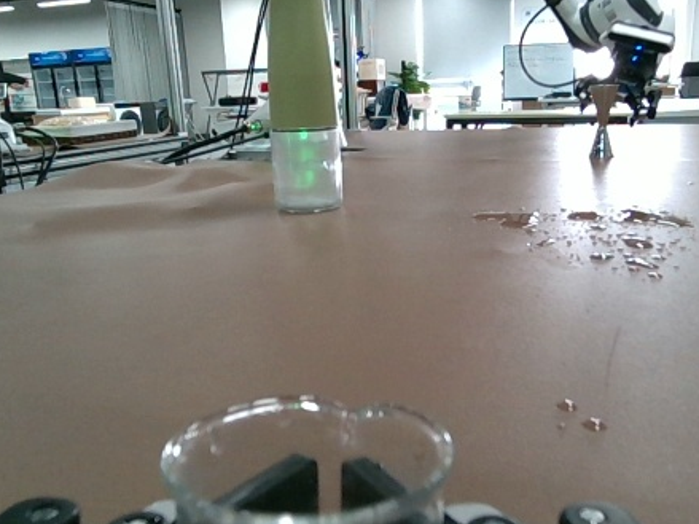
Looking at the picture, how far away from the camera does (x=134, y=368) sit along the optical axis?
0.285 m

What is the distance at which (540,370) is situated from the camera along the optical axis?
0.261 meters

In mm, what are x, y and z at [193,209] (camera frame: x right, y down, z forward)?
(-166, -57, 667)

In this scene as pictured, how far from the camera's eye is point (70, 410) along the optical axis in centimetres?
25.0

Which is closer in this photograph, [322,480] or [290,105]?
[322,480]

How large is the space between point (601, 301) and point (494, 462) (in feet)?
0.566

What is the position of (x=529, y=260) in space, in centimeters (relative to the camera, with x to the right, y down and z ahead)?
(12.6, -0.1, 42.7)

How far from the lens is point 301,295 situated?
14.80 inches

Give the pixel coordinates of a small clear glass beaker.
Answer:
(308, 504)

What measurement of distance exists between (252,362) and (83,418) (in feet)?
0.242

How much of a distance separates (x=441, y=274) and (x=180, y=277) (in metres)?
0.176

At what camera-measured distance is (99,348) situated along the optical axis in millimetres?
310

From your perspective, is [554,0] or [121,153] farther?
[121,153]

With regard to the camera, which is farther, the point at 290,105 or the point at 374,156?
the point at 374,156

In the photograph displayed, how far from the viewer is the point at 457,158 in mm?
1048

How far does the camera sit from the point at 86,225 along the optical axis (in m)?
0.612

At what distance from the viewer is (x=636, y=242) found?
45.6 cm

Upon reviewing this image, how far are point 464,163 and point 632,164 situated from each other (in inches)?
9.89
